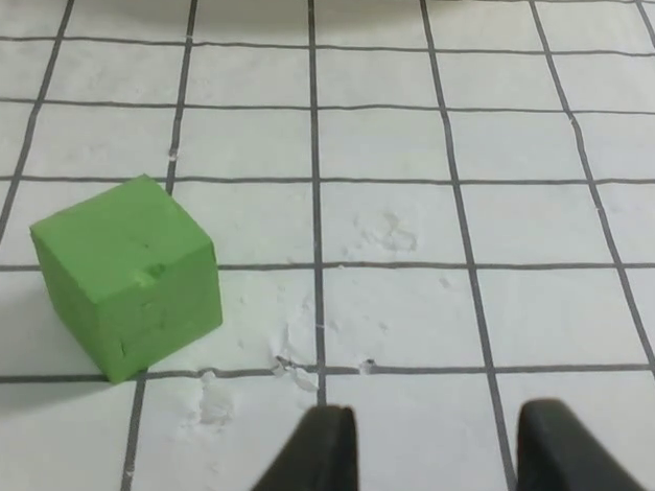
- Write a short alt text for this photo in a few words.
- Green cube on a white gridded surface
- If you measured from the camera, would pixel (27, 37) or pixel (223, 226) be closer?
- I'd say pixel (223, 226).
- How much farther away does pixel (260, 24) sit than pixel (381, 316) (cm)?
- Roughly 10.7 centimetres.
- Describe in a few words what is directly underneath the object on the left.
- a white surface with grey grid lines
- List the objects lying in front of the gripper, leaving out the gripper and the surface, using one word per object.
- cube
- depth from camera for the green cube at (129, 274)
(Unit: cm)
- It's about 23.8 centimetres away.
